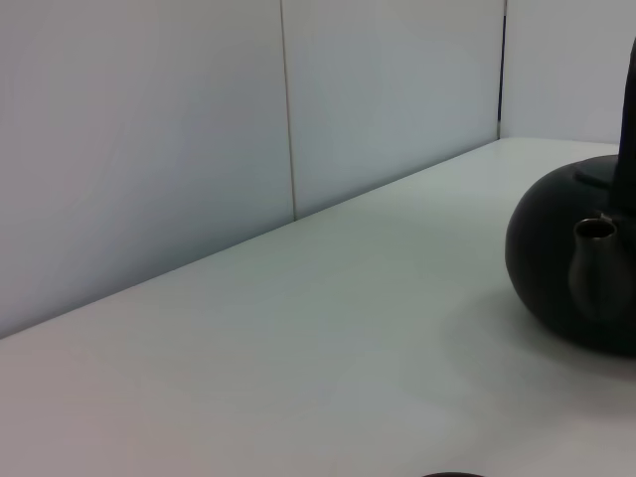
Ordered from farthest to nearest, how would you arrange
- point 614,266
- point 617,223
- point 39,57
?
point 39,57 → point 617,223 → point 614,266

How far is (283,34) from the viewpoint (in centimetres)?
51.8

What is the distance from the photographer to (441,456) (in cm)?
25.1

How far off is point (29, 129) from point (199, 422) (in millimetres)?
220

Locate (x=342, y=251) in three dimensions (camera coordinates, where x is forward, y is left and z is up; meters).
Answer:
(0.479, -0.025, -0.009)

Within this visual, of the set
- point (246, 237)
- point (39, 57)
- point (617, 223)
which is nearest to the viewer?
point (617, 223)

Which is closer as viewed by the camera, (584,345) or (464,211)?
(584,345)

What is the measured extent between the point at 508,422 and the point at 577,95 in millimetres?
623

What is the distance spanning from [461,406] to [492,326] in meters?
0.08

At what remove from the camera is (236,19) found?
1.566 feet

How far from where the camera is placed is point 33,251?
0.40 meters

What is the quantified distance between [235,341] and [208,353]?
1.9cm

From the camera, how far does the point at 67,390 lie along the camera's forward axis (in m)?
0.32

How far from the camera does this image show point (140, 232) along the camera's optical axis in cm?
45.4

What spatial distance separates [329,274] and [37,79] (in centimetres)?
22.9

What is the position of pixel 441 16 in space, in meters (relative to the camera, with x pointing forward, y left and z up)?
(0.685, -0.147, 0.252)

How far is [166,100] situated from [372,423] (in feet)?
0.94

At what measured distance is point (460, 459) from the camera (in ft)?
0.82

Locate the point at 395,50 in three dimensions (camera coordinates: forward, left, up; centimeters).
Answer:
(63.6, -8.8, 19.9)

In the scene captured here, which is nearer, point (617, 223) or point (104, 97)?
point (617, 223)

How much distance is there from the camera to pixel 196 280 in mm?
444

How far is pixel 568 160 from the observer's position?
0.70 meters

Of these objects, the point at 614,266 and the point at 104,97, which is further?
the point at 104,97
